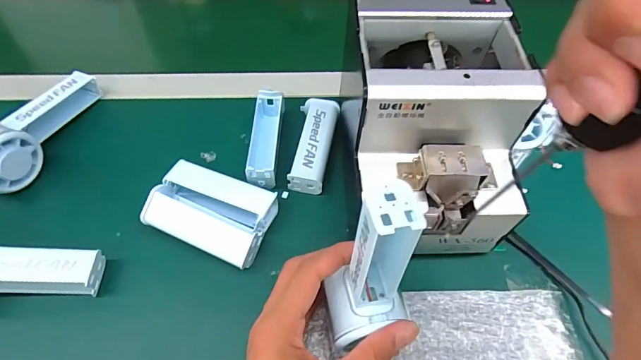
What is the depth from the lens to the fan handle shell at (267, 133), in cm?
39.8
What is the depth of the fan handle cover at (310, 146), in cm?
39.9
